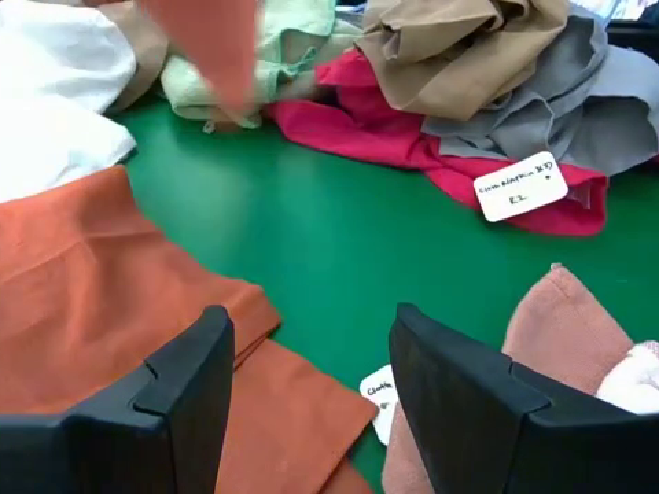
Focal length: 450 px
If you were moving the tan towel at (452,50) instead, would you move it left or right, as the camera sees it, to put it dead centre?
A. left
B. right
A.
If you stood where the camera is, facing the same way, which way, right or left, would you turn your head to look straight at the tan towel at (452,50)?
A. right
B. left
A.
